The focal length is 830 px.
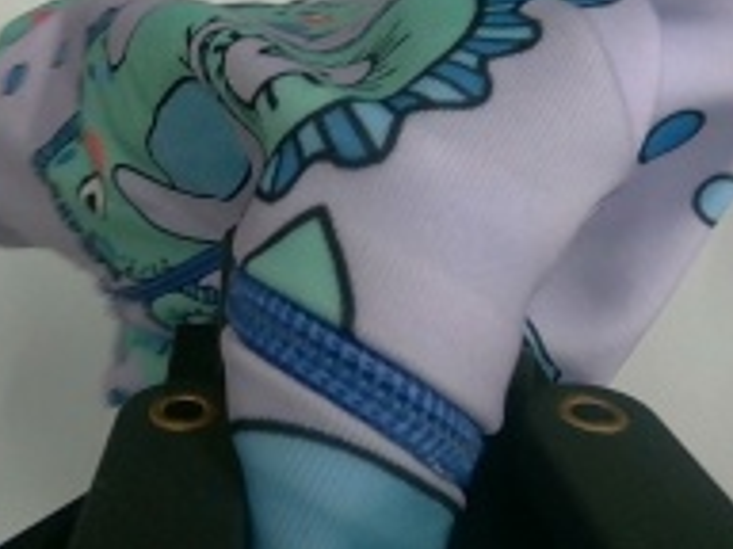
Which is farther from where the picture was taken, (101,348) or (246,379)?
(101,348)

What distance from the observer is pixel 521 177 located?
7.4 centimetres

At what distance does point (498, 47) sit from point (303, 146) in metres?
0.02

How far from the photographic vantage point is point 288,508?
0.07 metres

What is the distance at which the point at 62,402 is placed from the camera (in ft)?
1.25

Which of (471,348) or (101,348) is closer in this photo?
(471,348)

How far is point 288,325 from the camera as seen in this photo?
7.1 cm

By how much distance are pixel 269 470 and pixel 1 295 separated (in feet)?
1.18

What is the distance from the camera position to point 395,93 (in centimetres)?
7.3

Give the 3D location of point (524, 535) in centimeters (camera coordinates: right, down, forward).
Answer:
(1.4, 2.3, 7.7)

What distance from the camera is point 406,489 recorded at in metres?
0.07

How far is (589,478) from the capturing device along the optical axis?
71mm

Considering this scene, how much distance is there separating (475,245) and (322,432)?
0.02m

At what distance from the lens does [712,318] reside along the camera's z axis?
421 mm

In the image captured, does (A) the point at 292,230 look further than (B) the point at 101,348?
No

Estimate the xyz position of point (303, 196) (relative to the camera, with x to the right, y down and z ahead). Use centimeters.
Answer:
(-0.6, -0.7, 7.1)

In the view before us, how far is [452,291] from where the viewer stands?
0.07 metres

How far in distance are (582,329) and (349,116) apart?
5.7 cm

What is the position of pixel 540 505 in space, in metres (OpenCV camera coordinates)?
(0.014, 0.019, 0.073)

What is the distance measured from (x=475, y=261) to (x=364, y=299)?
0.033 feet
